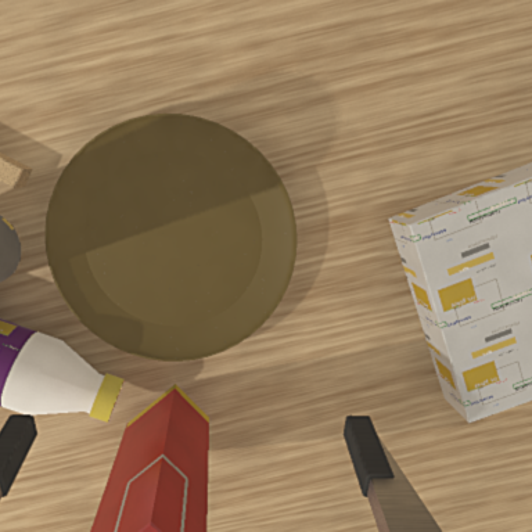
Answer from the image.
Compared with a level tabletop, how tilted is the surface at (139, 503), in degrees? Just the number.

90

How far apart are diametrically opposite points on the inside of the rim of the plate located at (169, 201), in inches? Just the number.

6.4

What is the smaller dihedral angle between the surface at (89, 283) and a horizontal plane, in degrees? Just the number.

20

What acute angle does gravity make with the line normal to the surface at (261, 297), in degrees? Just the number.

25

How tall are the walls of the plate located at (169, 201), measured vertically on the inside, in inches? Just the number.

0.5

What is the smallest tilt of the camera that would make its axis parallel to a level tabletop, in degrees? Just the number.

76

